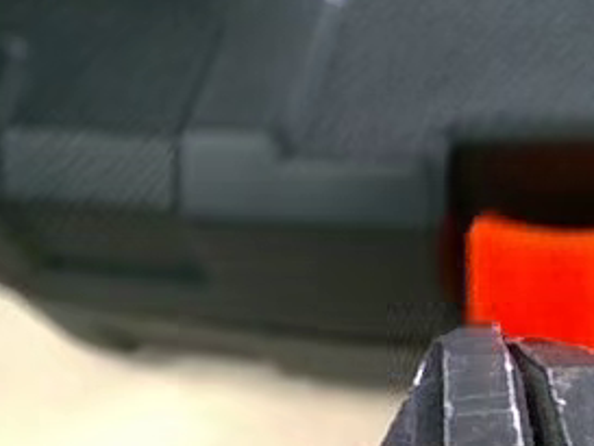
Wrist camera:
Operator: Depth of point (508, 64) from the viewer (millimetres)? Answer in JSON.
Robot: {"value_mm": 125}
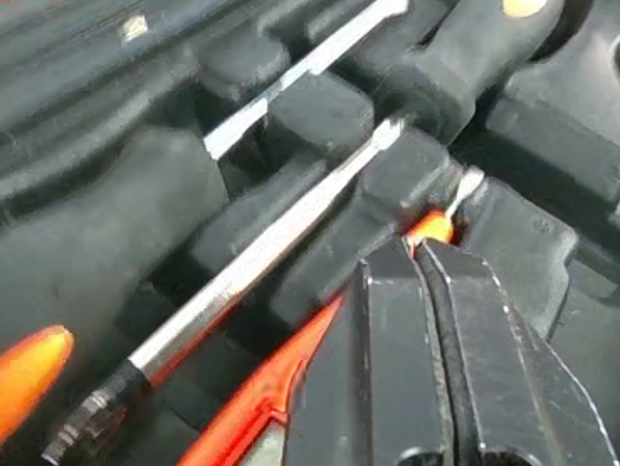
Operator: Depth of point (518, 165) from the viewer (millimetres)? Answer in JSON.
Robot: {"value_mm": 151}
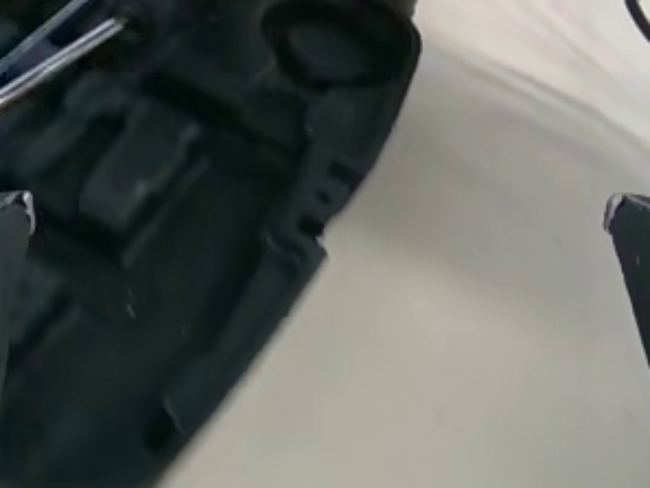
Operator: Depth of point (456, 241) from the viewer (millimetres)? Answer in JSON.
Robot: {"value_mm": 296}
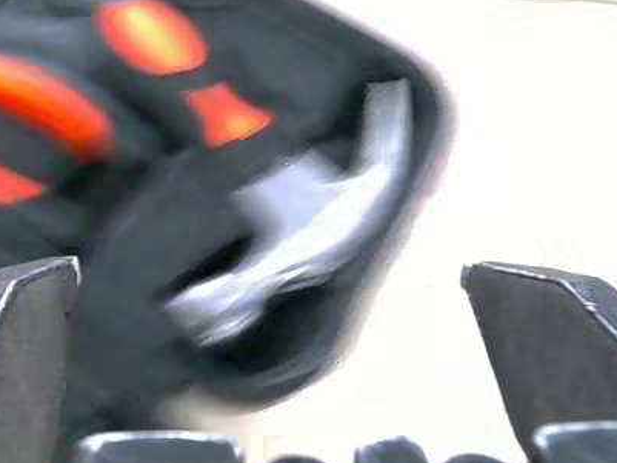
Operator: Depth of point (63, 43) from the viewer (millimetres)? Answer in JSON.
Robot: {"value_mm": 193}
